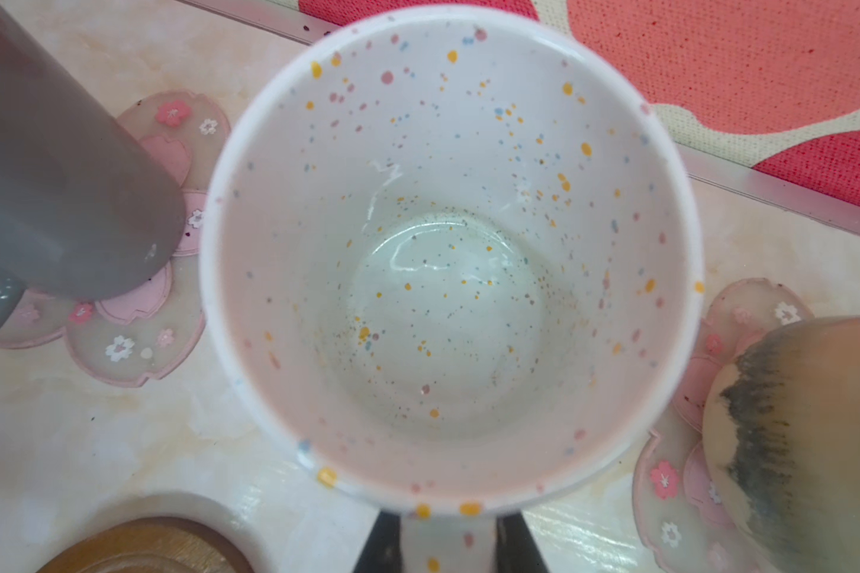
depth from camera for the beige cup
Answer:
about 121 mm
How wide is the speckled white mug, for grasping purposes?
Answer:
about 84 mm
